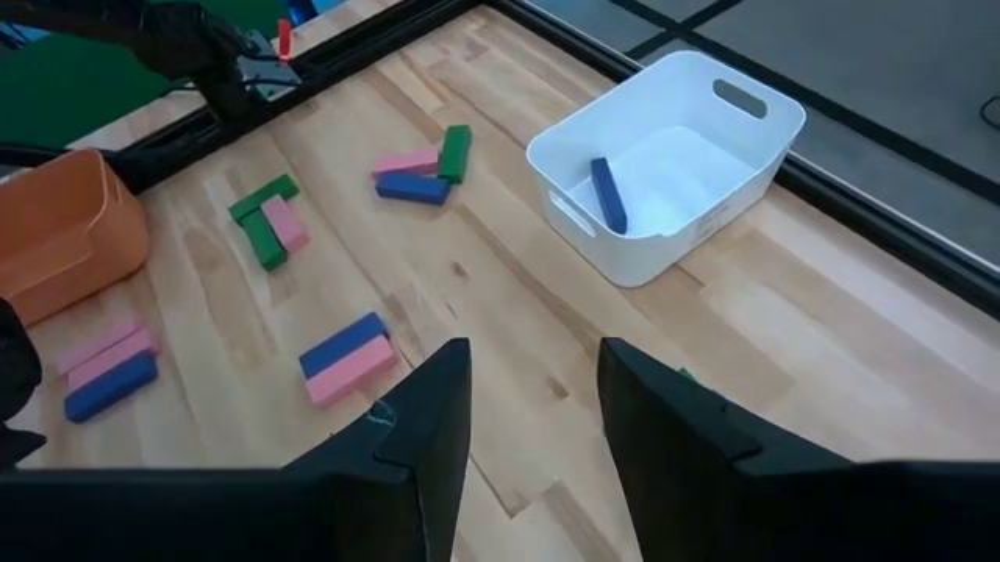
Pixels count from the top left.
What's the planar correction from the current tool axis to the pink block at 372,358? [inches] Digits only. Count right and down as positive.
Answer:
[-4.4, 6.0]
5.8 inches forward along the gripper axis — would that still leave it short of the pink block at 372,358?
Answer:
Yes.
